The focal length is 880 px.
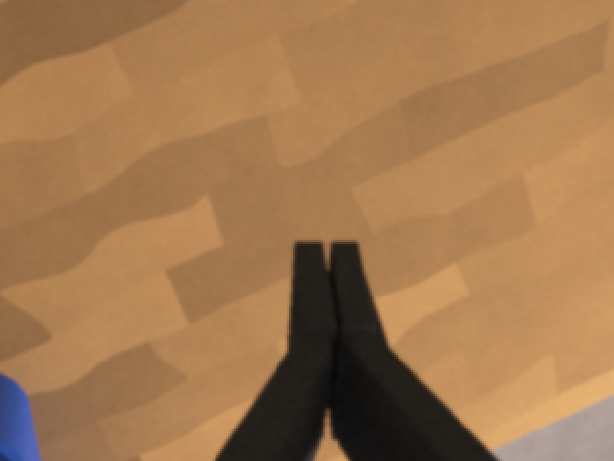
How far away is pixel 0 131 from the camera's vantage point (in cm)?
31.0

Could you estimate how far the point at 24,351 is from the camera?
1.164ft

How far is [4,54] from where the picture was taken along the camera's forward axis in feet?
0.975

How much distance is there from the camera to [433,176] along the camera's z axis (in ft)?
1.202

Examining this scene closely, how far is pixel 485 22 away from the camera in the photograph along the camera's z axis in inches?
13.39

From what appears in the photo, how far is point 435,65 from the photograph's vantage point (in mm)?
343

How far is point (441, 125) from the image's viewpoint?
356 millimetres

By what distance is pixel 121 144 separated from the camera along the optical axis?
12.77 inches

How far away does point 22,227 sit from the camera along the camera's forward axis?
1.081ft
